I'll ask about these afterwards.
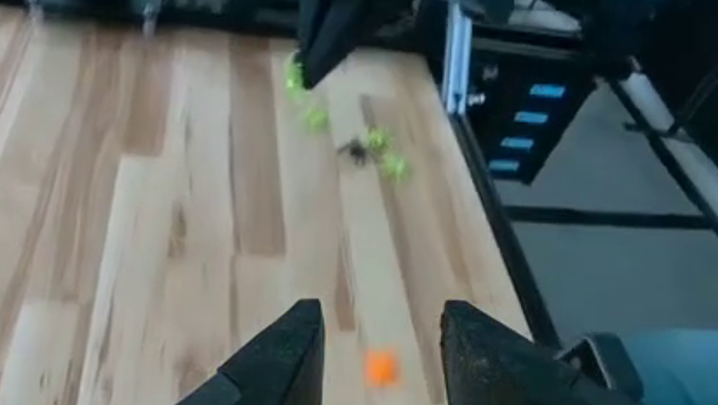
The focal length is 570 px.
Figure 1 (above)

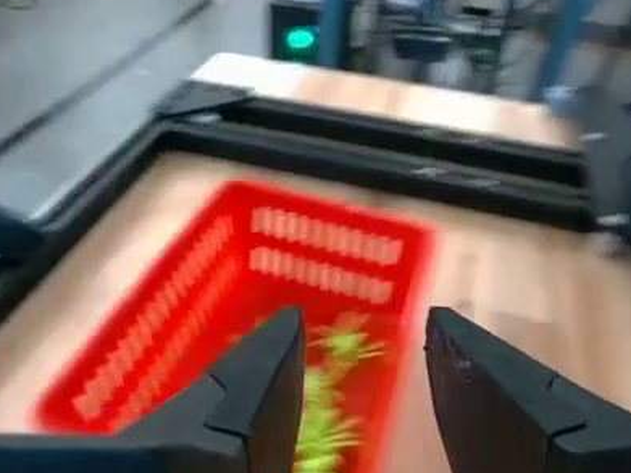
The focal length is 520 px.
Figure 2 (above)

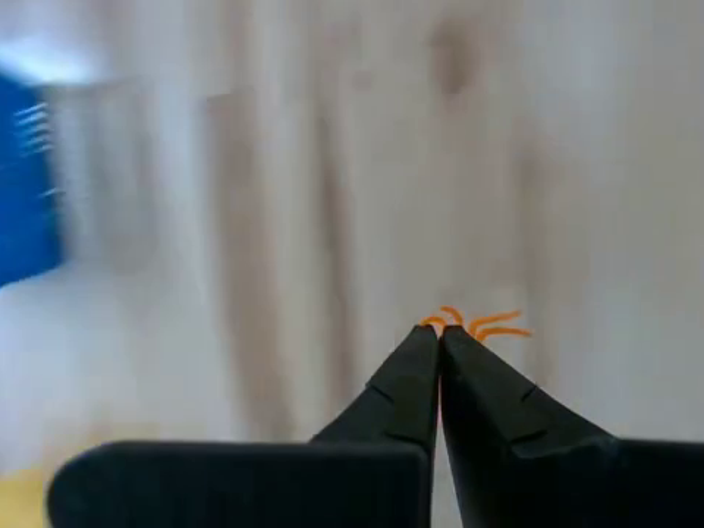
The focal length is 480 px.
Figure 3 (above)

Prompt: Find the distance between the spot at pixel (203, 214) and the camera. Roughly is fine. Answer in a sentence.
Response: From the viewpoint of this photo, the spot at pixel (203, 214) is 0.29 metres away.

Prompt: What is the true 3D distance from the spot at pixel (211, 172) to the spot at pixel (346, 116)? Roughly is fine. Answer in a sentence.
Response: The spot at pixel (211, 172) and the spot at pixel (346, 116) are 0.09 metres apart.

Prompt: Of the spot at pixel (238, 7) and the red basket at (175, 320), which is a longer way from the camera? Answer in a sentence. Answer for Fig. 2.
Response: Checking the spot at pixel (238, 7) against the red basket at (175, 320), the farther from the camera turns out to be the spot at pixel (238, 7).

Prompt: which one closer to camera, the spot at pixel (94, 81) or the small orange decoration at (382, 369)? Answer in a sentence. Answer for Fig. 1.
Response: The nearer to the camera, of the spot at pixel (94, 81) and the small orange decoration at (382, 369), is the small orange decoration at (382, 369).

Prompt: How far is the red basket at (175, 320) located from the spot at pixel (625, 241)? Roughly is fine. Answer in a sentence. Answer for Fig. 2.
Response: The straight-line distance between the red basket at (175, 320) and the spot at pixel (625, 241) is 0.27 metres.

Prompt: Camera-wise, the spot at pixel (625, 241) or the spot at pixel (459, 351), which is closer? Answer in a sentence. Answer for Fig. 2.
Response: Between the spot at pixel (625, 241) and the spot at pixel (459, 351), the one more in the foreground is the spot at pixel (459, 351).

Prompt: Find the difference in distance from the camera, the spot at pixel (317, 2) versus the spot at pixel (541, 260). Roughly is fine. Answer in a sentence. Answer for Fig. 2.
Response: How much farther the spot at pixel (317, 2) is than the spot at pixel (541, 260) from the camera: 1.41 metres.

